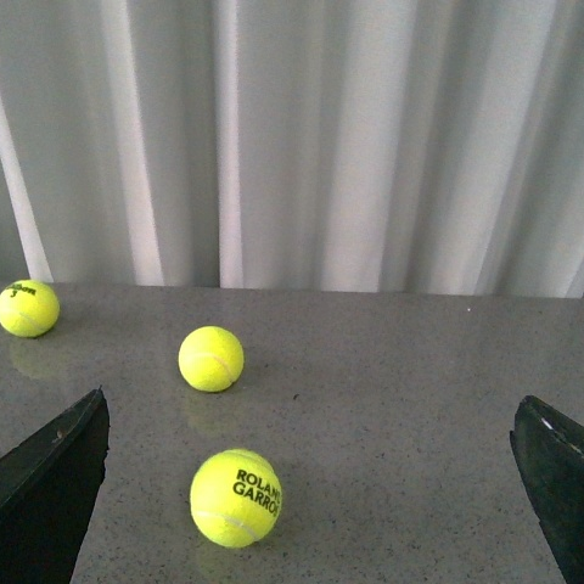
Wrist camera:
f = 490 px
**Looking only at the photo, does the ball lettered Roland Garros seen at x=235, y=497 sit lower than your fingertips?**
Yes

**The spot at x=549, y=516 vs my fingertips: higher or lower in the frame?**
Lower

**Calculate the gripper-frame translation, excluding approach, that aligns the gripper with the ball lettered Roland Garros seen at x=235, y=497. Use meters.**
Left: 0.027 metres / down: 0.213 metres

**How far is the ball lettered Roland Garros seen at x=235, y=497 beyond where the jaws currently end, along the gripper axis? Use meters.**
0.141 metres

